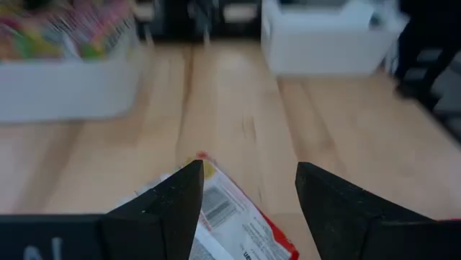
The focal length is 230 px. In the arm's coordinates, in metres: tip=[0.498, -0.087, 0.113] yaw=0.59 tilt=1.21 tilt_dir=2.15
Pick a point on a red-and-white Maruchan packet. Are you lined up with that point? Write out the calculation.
Red-and-white Maruchan packet: pixel (230, 217)
Spot straight below the gripper: (243, 245)
Offset right in the picture ≈ -0.009 m
Offset up in the picture ≈ 0.019 m
Picture right, in the arm's axes = (cos(yaw), sin(yaw)) = (cos(0.59), sin(0.59)) = (0.831, 0.556)
Picture up, in the arm's axes = (-sin(yaw), cos(yaw)) = (-0.556, 0.831)
Move = offset right × picture right + offset up × picture up = -0.009 × (0.831, 0.556) + 0.019 × (-0.556, 0.831) = (-0.018, 0.011) m
Target = tip + move = (0.498, -0.087) + (-0.018, 0.011) = (0.480, -0.076) m
Distance to move = √((-0.018)² + 0.011²) = 0.021 m
Lined up (within 0.02 m)? 0.021 ≥ 0.02, so no
